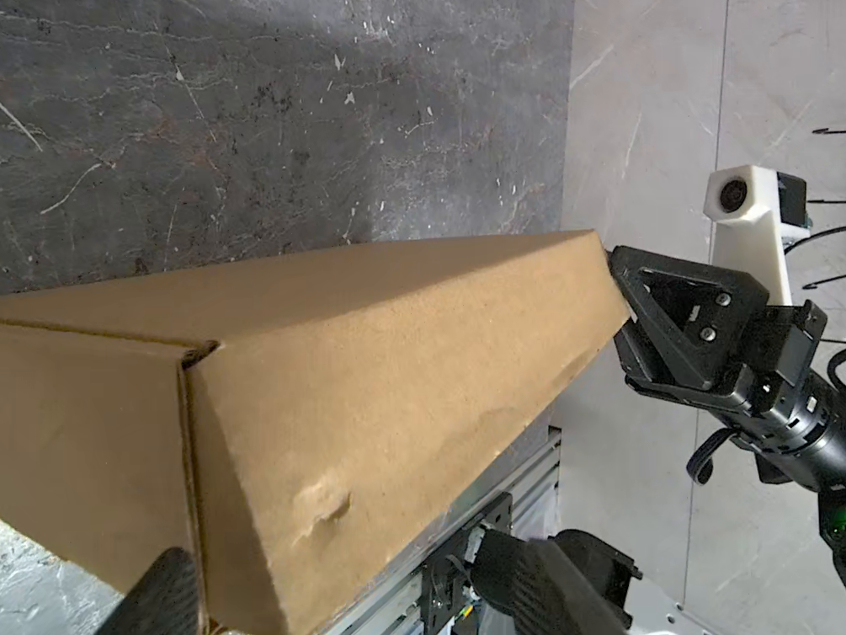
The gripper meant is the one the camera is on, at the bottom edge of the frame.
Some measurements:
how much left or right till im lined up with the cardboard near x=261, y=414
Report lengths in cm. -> left: 1.8 centimetres
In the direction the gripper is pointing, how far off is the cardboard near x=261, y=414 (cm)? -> about 2.3 centimetres
